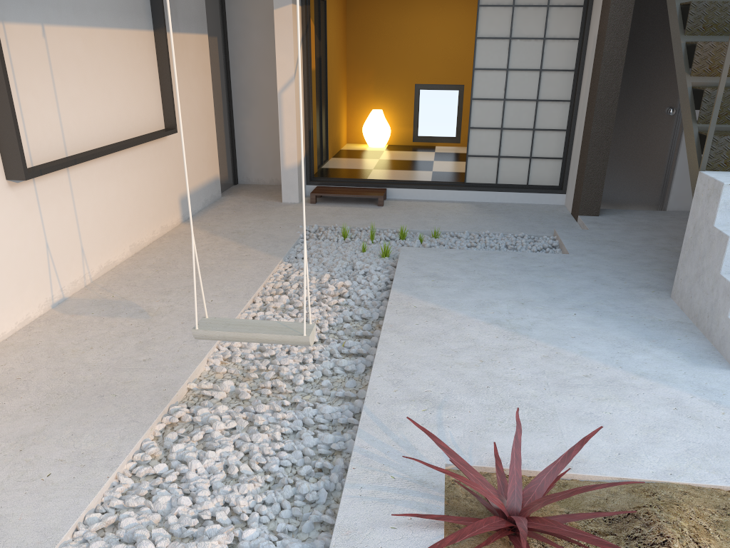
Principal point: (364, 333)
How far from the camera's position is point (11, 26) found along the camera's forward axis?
10.2 feet

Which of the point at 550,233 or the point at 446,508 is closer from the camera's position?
the point at 446,508

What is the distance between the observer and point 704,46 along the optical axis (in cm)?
360

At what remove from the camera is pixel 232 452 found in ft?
7.91

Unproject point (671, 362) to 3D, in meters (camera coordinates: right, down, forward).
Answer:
(1.43, 0.13, 2.94)

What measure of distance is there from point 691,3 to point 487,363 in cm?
263

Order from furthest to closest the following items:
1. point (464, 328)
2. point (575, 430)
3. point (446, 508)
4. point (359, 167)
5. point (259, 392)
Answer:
point (359, 167), point (464, 328), point (259, 392), point (575, 430), point (446, 508)

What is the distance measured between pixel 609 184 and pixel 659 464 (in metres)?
4.16

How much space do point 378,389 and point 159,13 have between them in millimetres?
3519

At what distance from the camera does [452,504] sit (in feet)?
6.71

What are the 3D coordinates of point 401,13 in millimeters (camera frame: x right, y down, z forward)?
(473, -4116, 8112)

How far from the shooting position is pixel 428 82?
8.41 m

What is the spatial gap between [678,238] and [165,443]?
4.15 meters

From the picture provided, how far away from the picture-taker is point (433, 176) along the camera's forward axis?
21.9 ft

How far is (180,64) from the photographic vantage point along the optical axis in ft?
16.9

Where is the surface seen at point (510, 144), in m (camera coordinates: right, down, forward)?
(1.40, -1.82, 6.06)

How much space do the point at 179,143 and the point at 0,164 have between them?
2.24 m

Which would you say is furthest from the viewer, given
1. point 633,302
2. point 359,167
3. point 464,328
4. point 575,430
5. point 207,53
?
point 359,167

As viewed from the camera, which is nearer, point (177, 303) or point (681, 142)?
point (177, 303)

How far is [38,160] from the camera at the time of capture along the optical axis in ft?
11.1

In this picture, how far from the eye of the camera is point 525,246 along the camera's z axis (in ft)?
15.8

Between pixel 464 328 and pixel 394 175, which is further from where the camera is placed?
pixel 394 175

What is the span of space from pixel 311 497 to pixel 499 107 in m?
4.86
